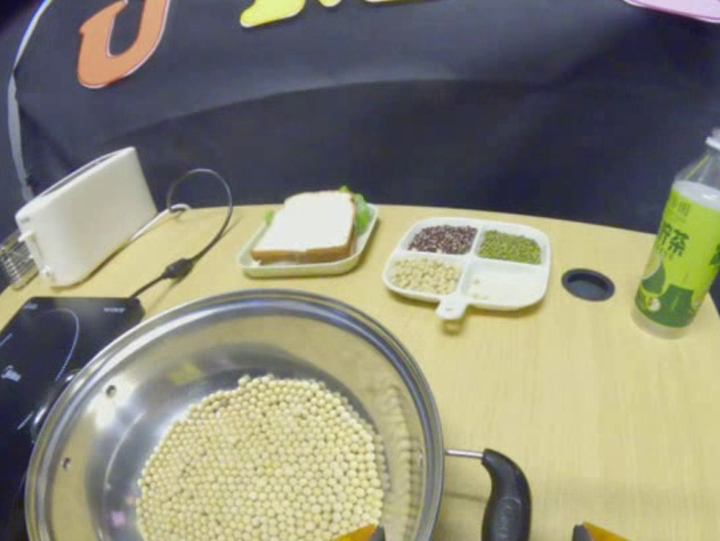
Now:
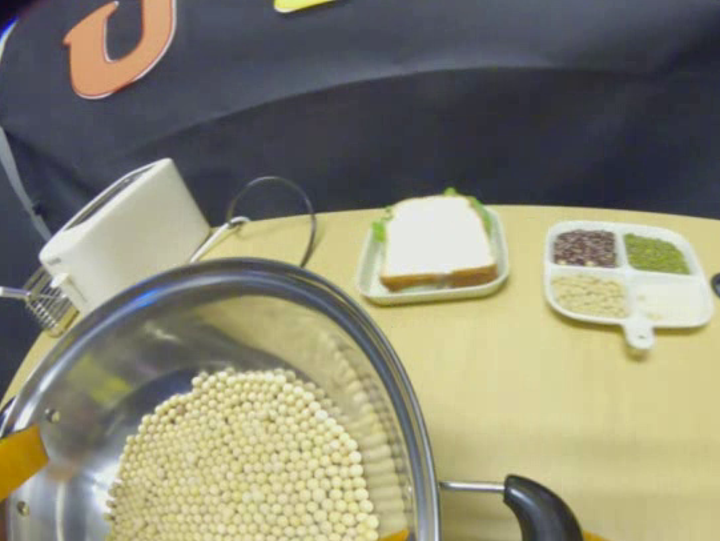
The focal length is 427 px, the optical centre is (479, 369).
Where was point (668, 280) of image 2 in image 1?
[511, 268]
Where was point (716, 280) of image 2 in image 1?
[572, 275]
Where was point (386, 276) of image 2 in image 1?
[255, 251]
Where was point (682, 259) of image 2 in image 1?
[537, 253]
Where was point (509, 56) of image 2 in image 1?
[421, 70]
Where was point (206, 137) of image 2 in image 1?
[171, 133]
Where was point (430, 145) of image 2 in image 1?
[347, 151]
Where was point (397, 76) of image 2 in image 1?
[325, 87]
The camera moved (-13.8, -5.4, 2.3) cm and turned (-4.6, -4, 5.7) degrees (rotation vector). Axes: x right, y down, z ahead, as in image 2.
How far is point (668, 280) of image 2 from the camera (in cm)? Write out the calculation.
Same point in image 1: (511, 268)
Lens distortion: too large to triangulate
Depth ≈ 38.0 cm
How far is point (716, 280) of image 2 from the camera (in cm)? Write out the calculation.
Same point in image 1: (572, 275)
Lens distortion: too large to triangulate
Depth ≈ 39.5 cm
